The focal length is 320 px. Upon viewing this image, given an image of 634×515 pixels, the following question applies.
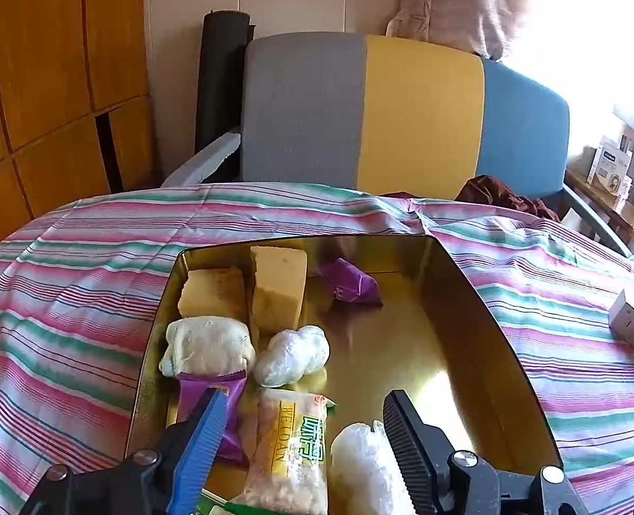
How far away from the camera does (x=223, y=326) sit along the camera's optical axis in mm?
236

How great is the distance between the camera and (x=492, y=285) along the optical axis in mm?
357

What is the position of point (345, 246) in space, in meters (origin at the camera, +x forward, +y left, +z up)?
(0.339, -0.030, 0.012)

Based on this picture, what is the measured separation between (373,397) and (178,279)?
20.8 cm

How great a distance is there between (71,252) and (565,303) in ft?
2.49

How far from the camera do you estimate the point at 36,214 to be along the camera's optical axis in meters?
0.64

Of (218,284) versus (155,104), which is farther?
(155,104)

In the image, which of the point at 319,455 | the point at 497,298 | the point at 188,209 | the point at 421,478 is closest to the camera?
the point at 421,478

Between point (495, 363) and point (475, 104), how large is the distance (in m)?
0.91

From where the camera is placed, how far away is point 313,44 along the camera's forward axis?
851 millimetres

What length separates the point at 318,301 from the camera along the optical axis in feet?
1.06

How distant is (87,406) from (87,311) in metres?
0.13

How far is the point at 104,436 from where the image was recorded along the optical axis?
18.7cm

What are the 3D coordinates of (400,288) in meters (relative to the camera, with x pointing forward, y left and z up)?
(0.348, -0.094, -0.033)

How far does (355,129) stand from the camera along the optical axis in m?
0.92

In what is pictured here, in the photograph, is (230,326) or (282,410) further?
(230,326)

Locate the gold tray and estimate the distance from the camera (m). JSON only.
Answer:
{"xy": [478, 341], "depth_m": 0.258}

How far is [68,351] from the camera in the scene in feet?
0.83
